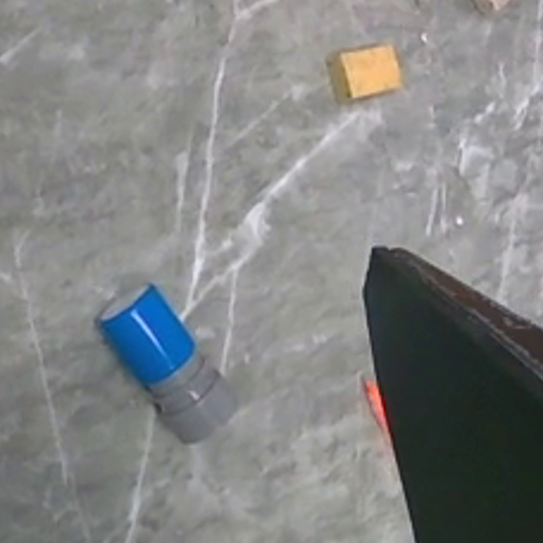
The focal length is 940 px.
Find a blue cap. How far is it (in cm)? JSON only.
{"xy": [146, 332], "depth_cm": 35.7}
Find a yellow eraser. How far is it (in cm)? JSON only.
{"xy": [367, 70], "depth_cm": 44.2}
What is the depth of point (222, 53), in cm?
42.3
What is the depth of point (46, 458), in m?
0.360
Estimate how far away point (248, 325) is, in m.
0.408
